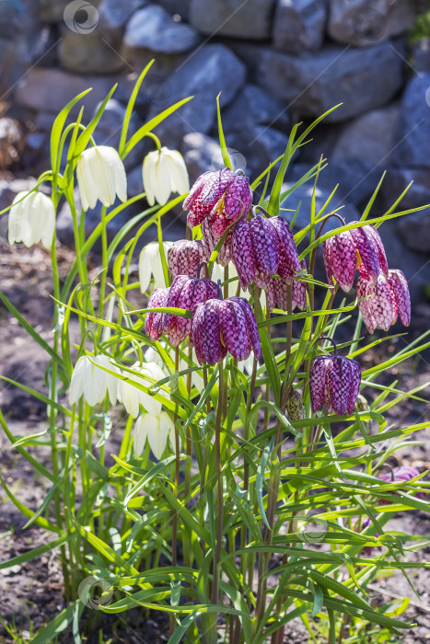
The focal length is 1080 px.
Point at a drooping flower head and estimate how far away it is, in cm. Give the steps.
Location: (334, 384)
Edge pixels: (331, 340), (338, 415)
Apparent size = √((338 − 331)² + (415 − 340)²) = 75 px
Physical size ≈ 4.8 cm
Depth = focal length × physical size ÷ apparent size = 1080 × 4.8 ÷ 75 = 69.1 cm
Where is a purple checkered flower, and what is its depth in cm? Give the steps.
Location: (263, 250)
Edge pixels: (254, 216), (268, 283)
Apparent size = √((268 − 254)² + (283 − 216)²) = 68 px
Physical size ≈ 4.1 cm
Depth = focal length × physical size ÷ apparent size = 1080 × 4.1 ÷ 68 = 65.1 cm
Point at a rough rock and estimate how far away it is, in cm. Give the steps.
Location: (333, 79)
Edge pixels: (260, 81), (401, 77)
Apparent size = √((401 − 260)² + (81 − 77)²) = 141 px
Physical size ≈ 23.3 cm
Depth = focal length × physical size ÷ apparent size = 1080 × 23.3 ÷ 141 = 178.5 cm
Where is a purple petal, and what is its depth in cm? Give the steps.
Location: (285, 248)
Edge pixels: (280, 217), (291, 276)
Apparent size = √((291 − 280)² + (276 − 217)²) = 60 px
Physical size ≈ 3.7 cm
Depth = focal length × physical size ÷ apparent size = 1080 × 3.7 ÷ 60 = 66.6 cm
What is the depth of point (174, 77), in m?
1.888
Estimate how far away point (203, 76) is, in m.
1.822
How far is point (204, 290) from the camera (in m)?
0.667
